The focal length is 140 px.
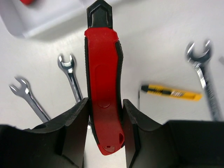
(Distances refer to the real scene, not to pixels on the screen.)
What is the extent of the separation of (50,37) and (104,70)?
15.8cm

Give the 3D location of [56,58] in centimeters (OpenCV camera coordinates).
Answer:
(-9.3, -4.3, 23.0)

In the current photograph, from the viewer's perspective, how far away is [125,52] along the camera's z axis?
224mm

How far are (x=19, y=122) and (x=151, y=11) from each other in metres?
0.308

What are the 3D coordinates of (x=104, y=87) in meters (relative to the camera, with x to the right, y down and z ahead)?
(-0.007, 0.003, 0.117)

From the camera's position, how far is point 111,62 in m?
0.110

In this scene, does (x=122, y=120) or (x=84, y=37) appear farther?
(x=84, y=37)

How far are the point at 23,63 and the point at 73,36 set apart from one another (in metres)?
0.101

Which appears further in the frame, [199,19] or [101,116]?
[199,19]

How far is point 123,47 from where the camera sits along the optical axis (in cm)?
22.3

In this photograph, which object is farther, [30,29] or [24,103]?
[24,103]

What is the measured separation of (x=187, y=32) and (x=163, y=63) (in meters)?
0.059

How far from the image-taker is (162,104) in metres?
0.242

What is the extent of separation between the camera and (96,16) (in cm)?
11.1

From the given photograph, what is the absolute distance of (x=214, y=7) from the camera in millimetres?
206

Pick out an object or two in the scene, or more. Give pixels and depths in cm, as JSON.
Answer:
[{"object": "red-and-black utility cutter", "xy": [102, 69], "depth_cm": 11.2}]

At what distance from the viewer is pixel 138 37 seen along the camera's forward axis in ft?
0.717

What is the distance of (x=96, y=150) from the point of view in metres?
0.266
